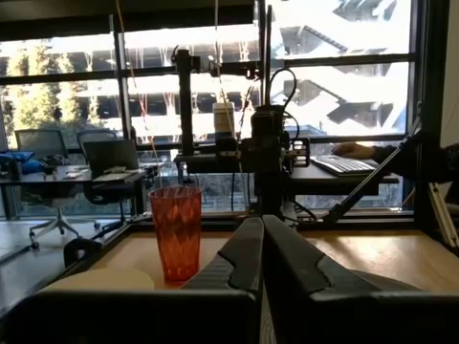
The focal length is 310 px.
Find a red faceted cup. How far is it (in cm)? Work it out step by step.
Position in the image: (175, 201)
Endpoints: (174, 187), (174, 282)
Size in pixels = 282 - 187 = 95 px
Physical size ≈ 16.3 cm
Distance = focal length × physical size / size in pixels = 310 × 16.3 / 95 = 53.2 cm
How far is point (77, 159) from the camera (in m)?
3.366
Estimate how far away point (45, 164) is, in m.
2.491
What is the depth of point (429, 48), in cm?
65.0
